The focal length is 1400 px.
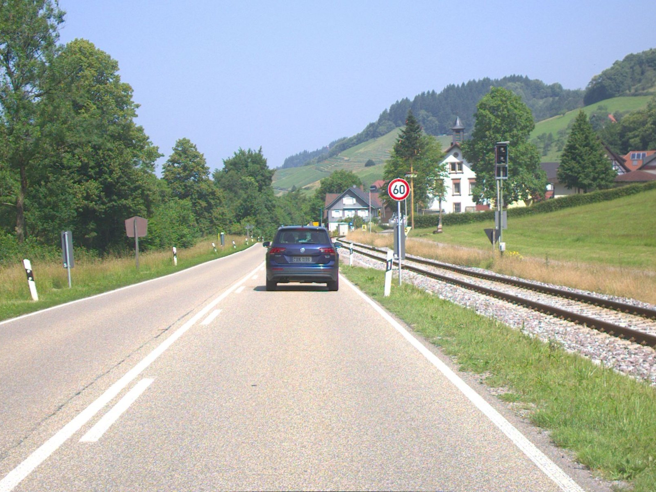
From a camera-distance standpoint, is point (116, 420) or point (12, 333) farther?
point (12, 333)

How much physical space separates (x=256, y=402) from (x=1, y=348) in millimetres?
7792

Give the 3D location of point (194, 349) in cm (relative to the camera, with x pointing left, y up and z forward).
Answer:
(175, -134, 1836)

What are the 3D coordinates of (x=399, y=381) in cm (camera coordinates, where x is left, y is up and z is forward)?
(-74, -140, 1464)

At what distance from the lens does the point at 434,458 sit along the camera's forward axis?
968 centimetres

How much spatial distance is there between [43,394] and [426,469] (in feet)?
17.4

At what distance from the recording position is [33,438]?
10.5m

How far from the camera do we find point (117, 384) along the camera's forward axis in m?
14.2

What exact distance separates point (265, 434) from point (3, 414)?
256 cm

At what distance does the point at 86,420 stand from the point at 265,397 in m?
2.19

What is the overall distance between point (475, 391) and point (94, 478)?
5727 millimetres

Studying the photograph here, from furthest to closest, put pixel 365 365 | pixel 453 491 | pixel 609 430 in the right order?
1. pixel 365 365
2. pixel 609 430
3. pixel 453 491

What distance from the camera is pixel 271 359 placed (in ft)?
55.6

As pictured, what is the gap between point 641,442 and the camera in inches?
395

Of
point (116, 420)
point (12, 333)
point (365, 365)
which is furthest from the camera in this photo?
point (12, 333)

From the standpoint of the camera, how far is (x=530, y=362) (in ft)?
54.3

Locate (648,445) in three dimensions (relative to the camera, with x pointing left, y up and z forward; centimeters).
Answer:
(-226, -140, 994)

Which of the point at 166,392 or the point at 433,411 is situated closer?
the point at 433,411

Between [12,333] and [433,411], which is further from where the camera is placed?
[12,333]

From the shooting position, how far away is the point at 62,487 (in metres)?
8.43

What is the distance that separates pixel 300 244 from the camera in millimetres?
33585

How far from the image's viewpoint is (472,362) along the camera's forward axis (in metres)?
16.6

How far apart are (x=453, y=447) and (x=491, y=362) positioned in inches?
250
